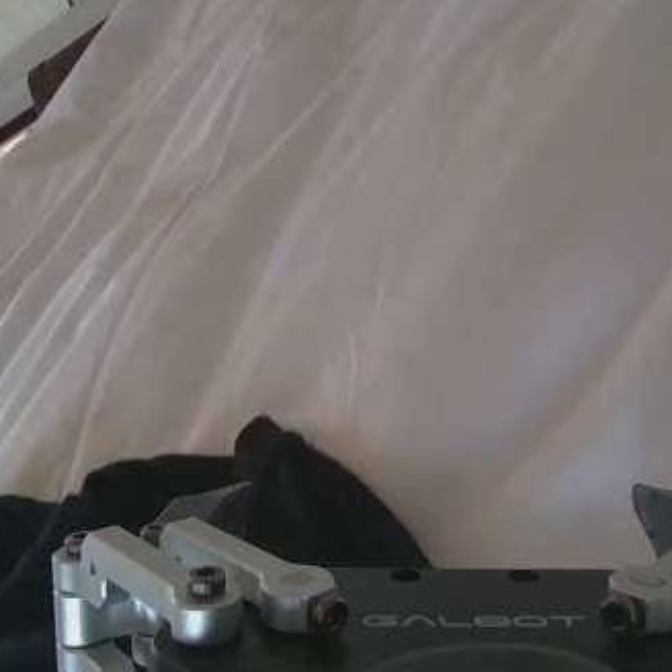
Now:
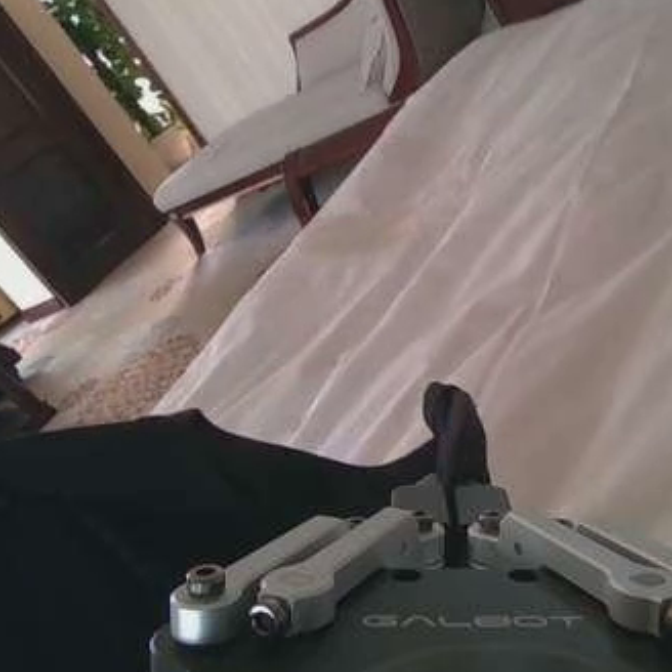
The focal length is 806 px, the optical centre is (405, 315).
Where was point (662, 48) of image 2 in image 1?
out of view
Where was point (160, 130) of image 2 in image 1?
out of view
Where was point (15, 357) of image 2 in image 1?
out of view
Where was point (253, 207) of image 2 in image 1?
hidden
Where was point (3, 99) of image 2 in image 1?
out of view
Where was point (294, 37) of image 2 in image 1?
out of view
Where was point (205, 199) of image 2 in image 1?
out of view
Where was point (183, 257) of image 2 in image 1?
out of view
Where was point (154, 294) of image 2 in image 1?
out of view
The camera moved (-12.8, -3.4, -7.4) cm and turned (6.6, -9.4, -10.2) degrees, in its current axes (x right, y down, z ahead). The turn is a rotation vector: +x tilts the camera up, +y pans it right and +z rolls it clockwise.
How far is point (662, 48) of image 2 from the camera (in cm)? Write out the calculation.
Match in image 1: out of view, so can't triangulate
Estimated depth ≈ 91.6 cm
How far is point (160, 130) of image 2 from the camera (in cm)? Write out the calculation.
Match in image 1: out of view, so can't triangulate
Estimated depth ≈ 528.9 cm
